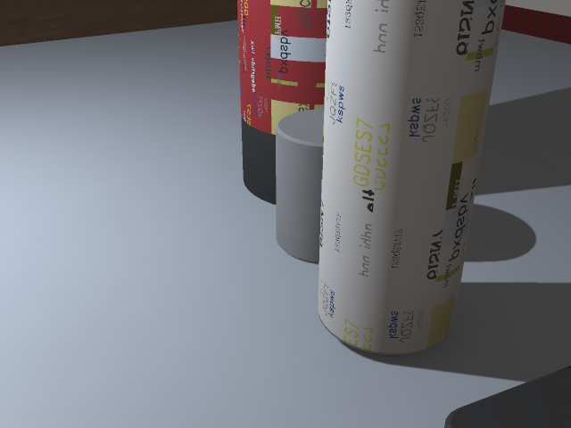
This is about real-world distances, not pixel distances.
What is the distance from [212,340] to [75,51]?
0.503 meters

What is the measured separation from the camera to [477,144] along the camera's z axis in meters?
0.196

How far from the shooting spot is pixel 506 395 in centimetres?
19.9

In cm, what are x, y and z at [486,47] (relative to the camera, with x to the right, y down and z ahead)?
(5.8, -4.8, 17.9)

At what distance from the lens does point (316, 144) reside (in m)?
0.257

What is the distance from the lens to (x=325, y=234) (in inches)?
8.70

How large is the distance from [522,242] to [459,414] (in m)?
0.134

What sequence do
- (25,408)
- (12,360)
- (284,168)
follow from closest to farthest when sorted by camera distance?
(25,408) < (12,360) < (284,168)

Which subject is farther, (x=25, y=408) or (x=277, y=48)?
(x=277, y=48)

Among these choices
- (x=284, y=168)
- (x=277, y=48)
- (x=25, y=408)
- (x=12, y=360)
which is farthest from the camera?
(x=277, y=48)

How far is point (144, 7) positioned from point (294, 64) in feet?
13.860

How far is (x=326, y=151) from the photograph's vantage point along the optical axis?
208 millimetres

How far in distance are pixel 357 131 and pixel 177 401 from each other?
4.19 inches

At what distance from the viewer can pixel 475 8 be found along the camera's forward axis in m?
0.170

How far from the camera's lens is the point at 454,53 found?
174 mm

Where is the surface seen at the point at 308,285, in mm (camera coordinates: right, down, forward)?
(10, 31, 269)

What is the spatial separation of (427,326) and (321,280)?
0.042 meters

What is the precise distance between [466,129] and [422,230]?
0.113ft

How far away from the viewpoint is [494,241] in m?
0.303

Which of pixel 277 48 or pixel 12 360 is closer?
pixel 12 360

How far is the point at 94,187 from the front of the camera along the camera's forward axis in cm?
35.5

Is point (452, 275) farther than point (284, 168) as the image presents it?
No

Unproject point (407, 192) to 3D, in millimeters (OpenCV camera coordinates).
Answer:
(38, -7, 193)
